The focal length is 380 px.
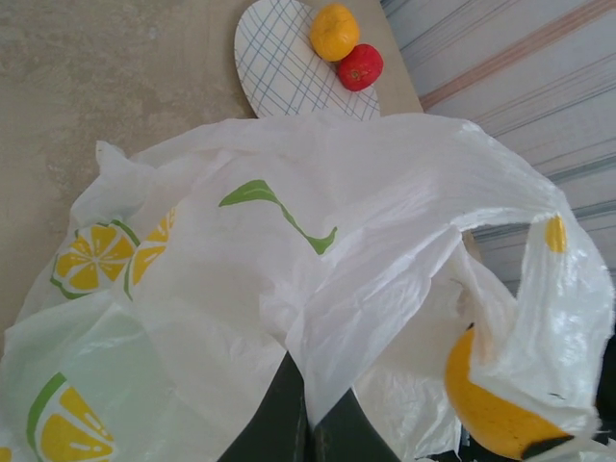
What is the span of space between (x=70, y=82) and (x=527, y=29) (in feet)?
2.188

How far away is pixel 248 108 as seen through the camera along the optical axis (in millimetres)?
440

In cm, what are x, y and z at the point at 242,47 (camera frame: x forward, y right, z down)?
(44.5, -7.4, -21.6)

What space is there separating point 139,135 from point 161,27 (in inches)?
5.13

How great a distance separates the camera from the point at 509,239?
0.731 m

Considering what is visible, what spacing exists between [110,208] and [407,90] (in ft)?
1.881

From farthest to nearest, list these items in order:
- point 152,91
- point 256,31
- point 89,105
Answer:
point 256,31, point 152,91, point 89,105

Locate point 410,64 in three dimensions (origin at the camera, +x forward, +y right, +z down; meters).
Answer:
(0.755, 0.215, -0.333)

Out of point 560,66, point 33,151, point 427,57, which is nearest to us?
point 33,151

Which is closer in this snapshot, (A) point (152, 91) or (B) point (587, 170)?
(A) point (152, 91)

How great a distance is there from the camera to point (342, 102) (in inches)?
21.47

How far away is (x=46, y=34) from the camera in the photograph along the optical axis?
0.319m

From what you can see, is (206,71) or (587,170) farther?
(587,170)

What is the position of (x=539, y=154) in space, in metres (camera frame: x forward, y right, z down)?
(0.652, 0.413, -0.130)

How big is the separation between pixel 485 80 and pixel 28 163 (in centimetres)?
70.1

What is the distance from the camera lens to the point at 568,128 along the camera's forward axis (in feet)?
2.010

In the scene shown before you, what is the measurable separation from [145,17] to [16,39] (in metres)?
0.123

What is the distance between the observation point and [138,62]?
367mm

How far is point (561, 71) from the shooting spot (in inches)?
23.44

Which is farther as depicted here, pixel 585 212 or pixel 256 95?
pixel 585 212

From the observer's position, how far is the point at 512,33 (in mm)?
623

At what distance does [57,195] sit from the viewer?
0.297 m

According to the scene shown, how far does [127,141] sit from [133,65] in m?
0.080
